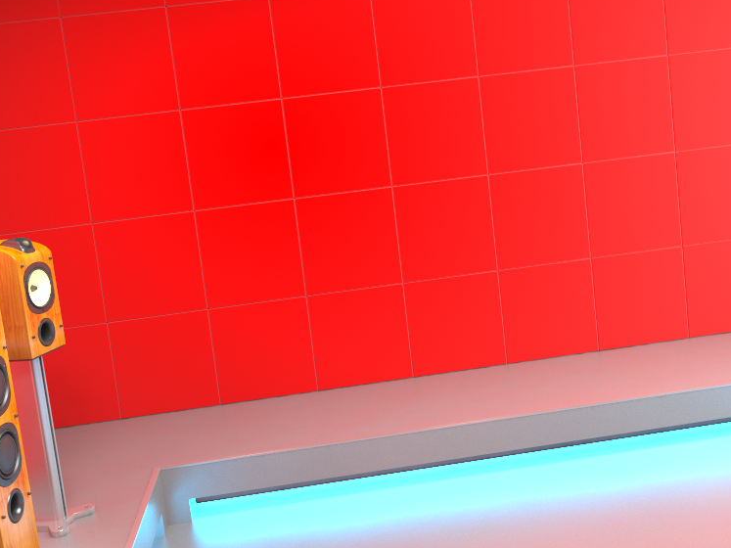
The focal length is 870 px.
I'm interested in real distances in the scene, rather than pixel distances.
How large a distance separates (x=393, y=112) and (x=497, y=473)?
181 centimetres

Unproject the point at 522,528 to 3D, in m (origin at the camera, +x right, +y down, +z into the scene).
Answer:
(0.59, 0.95, 3.30)

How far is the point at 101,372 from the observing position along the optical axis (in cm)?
436

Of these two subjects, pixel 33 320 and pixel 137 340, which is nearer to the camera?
pixel 33 320

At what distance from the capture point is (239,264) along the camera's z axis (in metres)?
4.36

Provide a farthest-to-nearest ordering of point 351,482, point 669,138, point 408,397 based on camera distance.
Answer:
point 669,138 → point 408,397 → point 351,482

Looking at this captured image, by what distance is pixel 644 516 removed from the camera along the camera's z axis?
10.8 feet

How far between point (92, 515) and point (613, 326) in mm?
2764

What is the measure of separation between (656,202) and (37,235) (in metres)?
3.15

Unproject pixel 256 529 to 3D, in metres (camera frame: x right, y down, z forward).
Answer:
(-0.44, 1.03, 3.55)

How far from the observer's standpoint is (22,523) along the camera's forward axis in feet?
8.74

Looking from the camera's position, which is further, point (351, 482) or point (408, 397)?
point (408, 397)

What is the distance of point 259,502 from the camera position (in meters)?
3.82

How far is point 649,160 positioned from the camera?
451cm

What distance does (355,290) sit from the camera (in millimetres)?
4444

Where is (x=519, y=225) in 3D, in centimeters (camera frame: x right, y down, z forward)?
(79, -25, 449)

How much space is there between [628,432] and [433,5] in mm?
2231

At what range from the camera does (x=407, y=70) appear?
4307 millimetres

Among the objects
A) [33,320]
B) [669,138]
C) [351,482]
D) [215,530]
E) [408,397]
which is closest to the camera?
[33,320]

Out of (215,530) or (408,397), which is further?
(408,397)

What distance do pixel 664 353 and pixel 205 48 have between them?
9.06 ft

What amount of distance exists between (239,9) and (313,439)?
2083mm

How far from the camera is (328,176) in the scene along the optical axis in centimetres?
434
